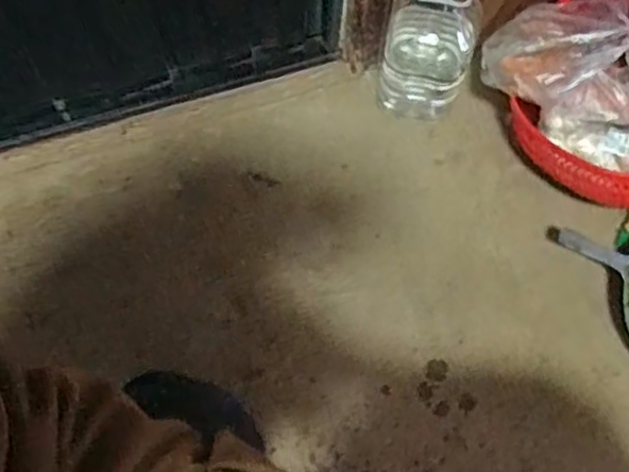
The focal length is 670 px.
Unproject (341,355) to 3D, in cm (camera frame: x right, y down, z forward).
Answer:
(3.5, 15.3, 85.7)

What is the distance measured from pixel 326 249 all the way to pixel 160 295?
23.1 centimetres

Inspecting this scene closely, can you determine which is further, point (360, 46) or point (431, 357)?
point (360, 46)

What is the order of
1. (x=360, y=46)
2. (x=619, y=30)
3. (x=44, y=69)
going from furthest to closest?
1. (x=360, y=46)
2. (x=44, y=69)
3. (x=619, y=30)

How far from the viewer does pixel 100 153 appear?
3.138 ft

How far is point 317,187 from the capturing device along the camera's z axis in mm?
959

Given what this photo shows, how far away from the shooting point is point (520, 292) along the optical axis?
89.4cm

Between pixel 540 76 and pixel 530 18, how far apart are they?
73 millimetres

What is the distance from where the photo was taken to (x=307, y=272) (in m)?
0.90

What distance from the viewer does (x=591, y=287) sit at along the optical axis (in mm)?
878

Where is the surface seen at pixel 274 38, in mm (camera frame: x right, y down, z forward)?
(-56, -275, 942)

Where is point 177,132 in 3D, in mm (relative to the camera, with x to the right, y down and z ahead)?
(-198, -150, 976)

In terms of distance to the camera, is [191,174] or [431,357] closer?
[431,357]

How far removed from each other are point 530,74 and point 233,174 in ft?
1.38

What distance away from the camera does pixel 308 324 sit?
87.6cm

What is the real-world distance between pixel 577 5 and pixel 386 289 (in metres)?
0.43

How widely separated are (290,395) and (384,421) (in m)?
0.12

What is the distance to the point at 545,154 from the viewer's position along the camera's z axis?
2.770 feet

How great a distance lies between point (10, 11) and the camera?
806 mm

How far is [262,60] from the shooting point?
3.144ft

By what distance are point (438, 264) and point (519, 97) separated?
9.48 inches

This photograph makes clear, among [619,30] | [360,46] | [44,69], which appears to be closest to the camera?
[619,30]
